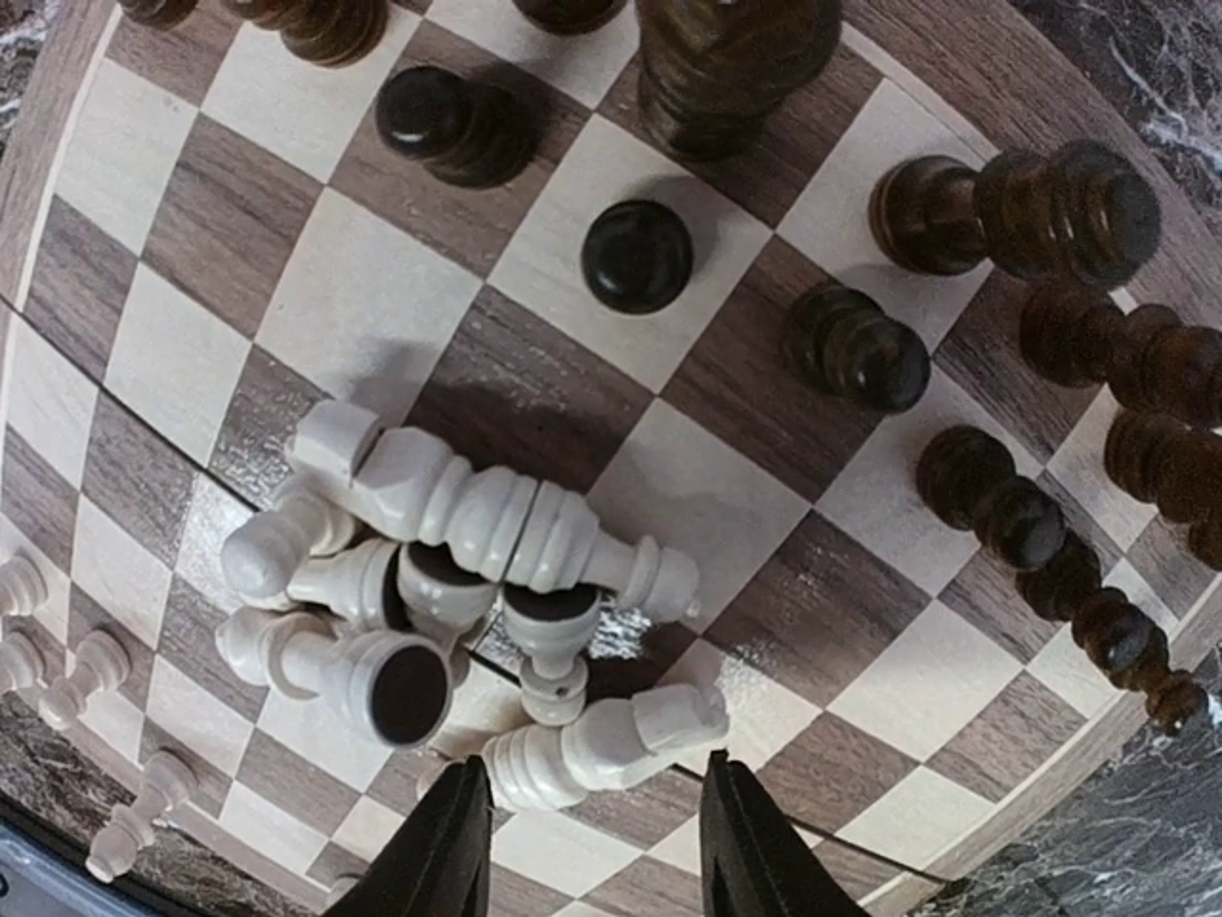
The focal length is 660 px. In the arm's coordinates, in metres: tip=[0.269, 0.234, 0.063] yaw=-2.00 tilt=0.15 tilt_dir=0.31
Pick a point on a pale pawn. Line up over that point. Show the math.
Pale pawn: pixel (167, 784)
Going straight down, the gripper lands at: (601, 753)
Gap right in the image ≈ -0.120 m
Gap up in the image ≈ -0.048 m
Image right, in the arm's axes = (cos(yaw), sin(yaw)) = (cos(-2.00), sin(-2.00)) = (-0.416, -0.909)
Image up, in the arm's axes = (-sin(yaw), cos(yaw)) = (0.909, -0.416)
Move = gap right × image right + gap up × image up = -0.120 × (-0.416, -0.909) + (-0.048) × (0.909, -0.416) = (0.006, 0.129) m
New position = tip + move = (0.269, 0.234) + (0.006, 0.129) = (0.275, 0.363) m
Length of the move = √(0.006² + 0.129²) = 0.129 m
Lined up already (within 0.02 m)? 0.129 ≥ 0.02, so no
